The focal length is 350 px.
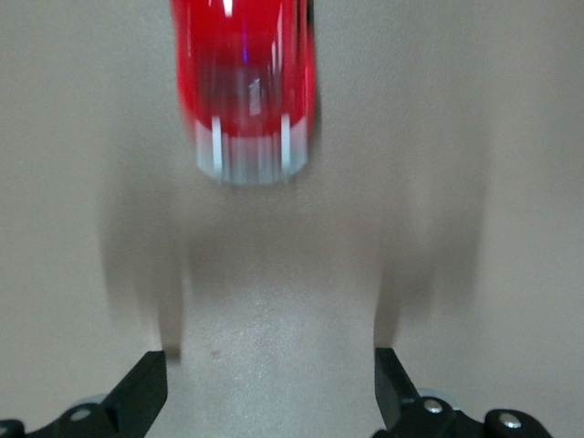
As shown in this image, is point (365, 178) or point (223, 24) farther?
point (365, 178)

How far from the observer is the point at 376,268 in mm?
141

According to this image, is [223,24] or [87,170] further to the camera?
[87,170]

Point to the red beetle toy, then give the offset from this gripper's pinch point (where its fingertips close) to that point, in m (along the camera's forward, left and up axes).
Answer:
(245, 87), offset (-0.045, 0.006, 0.108)

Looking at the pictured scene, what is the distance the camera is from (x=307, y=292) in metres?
0.143

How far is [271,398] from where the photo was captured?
0.151 metres

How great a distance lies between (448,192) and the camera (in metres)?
0.136

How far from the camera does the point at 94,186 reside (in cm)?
13.5

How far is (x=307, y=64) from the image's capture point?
5.04 inches

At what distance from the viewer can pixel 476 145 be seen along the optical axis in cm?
13.3

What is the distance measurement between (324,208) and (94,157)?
0.089 m

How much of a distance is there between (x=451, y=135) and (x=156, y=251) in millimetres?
122

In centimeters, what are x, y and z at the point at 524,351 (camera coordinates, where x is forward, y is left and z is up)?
(14.8, -9.7, -5.4)

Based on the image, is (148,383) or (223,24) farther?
(148,383)

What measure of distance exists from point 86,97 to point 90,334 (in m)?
0.094

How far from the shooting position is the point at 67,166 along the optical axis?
0.438 feet

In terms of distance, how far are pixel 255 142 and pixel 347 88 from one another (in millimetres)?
39

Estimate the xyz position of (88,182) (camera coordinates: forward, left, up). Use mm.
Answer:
(135, 79, 15)
